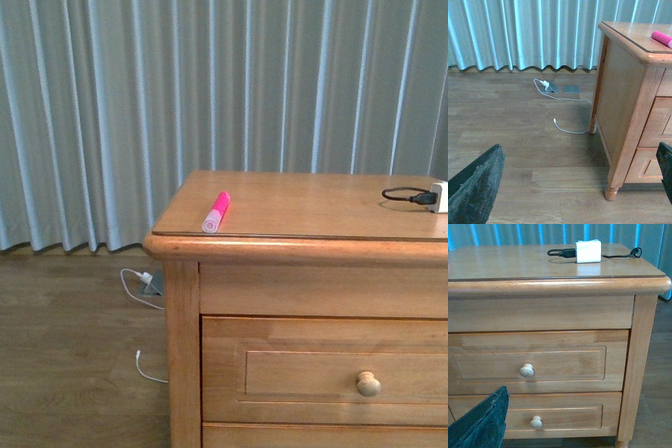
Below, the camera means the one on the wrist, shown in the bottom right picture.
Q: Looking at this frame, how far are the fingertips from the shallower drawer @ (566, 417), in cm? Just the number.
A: 43.4
